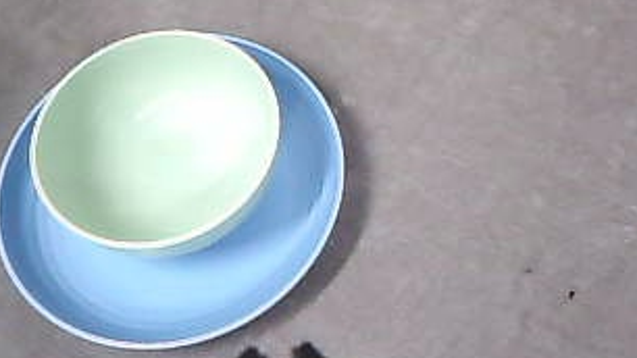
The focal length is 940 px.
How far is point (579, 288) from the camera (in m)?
0.48
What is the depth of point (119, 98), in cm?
53.5
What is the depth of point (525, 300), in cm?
48.0
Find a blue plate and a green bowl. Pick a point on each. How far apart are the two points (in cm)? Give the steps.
Blue plate: pixel (113, 296), depth ≈ 50.8 cm
Green bowl: pixel (155, 140), depth ≈ 54.0 cm
Difference in the image plane ≈ 8.7 cm
Depth difference = 54.0 - 50.8 = 3.2 cm
Distance = sqrt(difference in the image plane^2 + depth difference^2) = sqrt(8.7^2 + 3.2^2) = 9.3 cm
